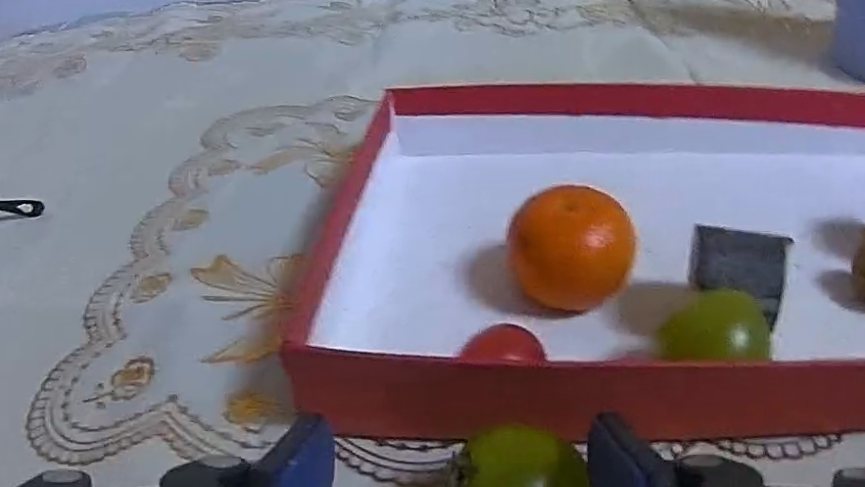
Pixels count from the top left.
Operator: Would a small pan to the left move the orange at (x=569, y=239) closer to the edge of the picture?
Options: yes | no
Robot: yes
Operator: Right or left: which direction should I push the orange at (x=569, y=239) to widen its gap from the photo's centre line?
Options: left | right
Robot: right
